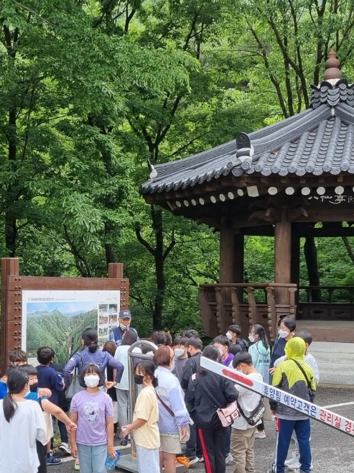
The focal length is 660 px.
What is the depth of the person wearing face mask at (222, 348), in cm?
797.7
